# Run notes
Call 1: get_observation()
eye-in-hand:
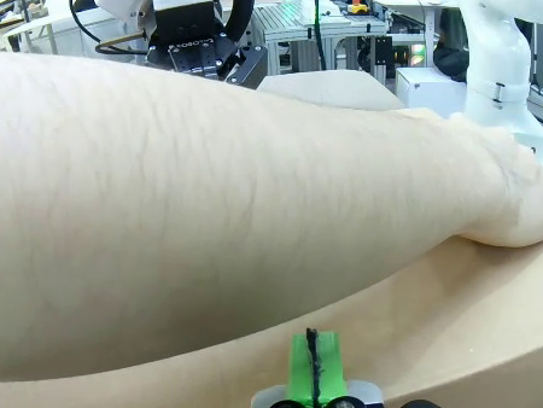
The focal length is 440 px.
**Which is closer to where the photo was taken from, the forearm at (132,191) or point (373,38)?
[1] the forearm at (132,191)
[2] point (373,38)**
1

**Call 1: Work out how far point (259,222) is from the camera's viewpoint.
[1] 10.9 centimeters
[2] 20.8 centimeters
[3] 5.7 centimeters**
1

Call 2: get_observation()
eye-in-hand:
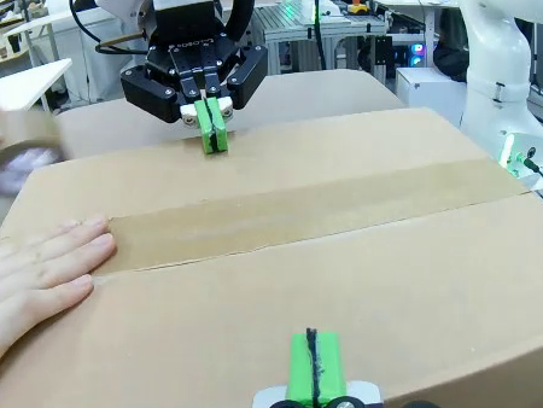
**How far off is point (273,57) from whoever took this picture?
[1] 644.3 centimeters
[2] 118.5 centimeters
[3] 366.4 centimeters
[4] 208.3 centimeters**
4

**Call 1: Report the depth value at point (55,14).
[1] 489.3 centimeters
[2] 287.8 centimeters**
2

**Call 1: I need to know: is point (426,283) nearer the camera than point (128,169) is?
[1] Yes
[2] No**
2

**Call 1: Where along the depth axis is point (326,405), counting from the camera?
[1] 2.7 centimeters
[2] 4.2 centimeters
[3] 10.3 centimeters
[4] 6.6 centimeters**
3

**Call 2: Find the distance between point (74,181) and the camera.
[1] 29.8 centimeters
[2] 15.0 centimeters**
1

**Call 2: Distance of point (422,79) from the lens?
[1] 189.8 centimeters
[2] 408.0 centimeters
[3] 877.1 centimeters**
1

